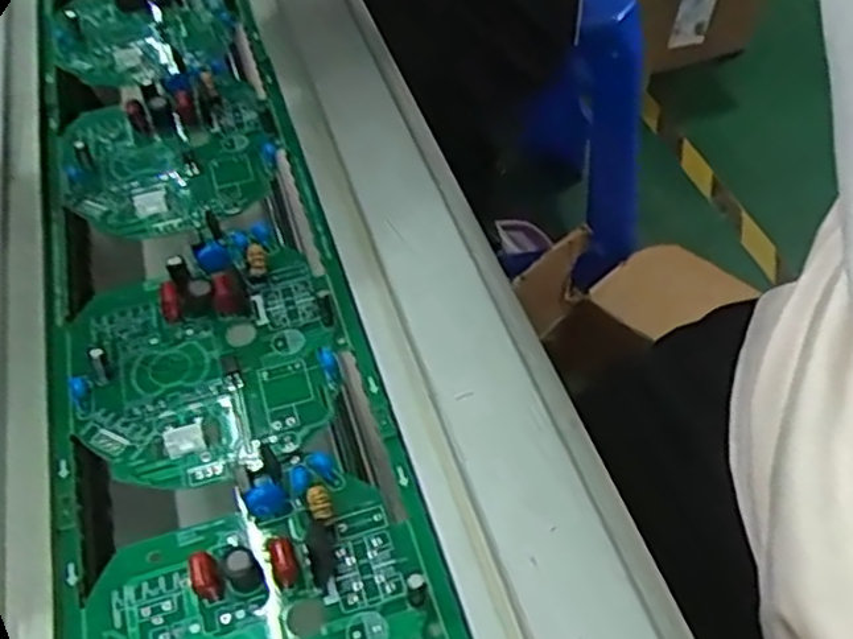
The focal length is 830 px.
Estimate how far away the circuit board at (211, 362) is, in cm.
25.4
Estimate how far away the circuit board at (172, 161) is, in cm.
31.8
